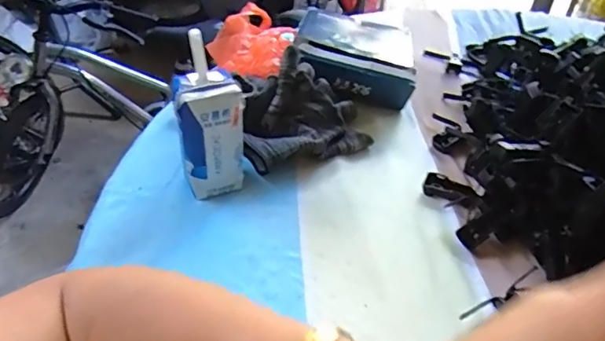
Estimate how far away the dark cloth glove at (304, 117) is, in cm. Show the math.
Opposite edges: (289, 45), (345, 155)
Physical span ≈ 11.9 cm
Apparent span = sqrt((345 - 289)^2 + (155 - 45)^2) = 123 px
Focal length ≈ 510 px
Distance from the camera = focal length * physical span / apparent span = 510 * 11.9 / 123 = 49.3 cm
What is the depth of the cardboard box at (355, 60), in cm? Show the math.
Opposite edges: (294, 43), (415, 69)
Physical span ≈ 14.9 cm
Apparent span = sqrt((415 - 294)^2 + (69 - 43)^2) = 124 px
Distance from the camera = focal length * physical span / apparent span = 510 * 14.9 / 124 = 61.3 cm
